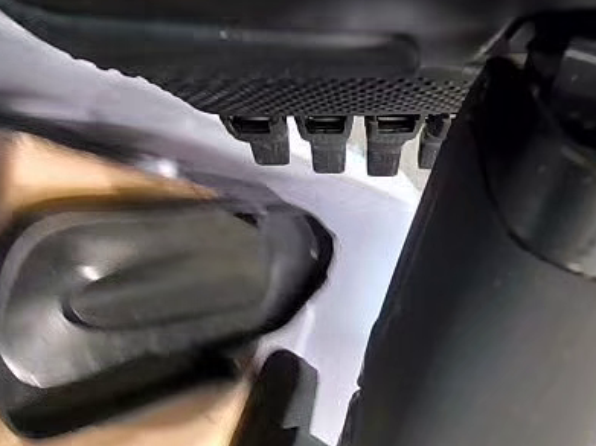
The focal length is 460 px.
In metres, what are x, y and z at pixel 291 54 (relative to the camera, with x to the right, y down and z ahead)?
(-0.001, -0.022, 0.060)

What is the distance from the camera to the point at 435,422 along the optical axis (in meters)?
0.072

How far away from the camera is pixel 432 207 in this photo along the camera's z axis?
6.6 cm

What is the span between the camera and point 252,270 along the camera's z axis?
41.0cm

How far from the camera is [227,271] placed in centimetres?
39.0

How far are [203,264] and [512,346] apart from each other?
0.325 meters

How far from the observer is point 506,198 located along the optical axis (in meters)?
0.055

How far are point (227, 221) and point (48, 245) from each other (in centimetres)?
12.7

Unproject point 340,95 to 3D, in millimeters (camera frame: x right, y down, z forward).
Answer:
(8, -24, 85)

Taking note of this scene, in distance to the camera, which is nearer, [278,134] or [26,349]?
[278,134]

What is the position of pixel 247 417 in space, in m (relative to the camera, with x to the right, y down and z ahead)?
(-0.014, 0.058, 0.142)

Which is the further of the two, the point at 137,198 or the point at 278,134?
the point at 137,198

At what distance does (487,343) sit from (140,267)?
0.297m

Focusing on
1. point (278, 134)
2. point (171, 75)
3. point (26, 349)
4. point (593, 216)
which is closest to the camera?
point (593, 216)

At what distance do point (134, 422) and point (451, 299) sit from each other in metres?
0.352

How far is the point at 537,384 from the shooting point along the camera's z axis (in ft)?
0.204

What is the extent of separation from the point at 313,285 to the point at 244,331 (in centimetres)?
8.6

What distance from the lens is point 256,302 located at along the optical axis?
0.425 m

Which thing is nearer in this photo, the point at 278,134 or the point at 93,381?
the point at 278,134

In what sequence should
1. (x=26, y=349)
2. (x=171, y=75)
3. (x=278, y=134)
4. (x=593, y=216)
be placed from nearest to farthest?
(x=593, y=216) < (x=171, y=75) < (x=278, y=134) < (x=26, y=349)

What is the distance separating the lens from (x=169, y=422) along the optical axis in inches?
15.53

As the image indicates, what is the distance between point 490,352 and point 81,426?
311 millimetres

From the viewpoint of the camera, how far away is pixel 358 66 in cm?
6.2
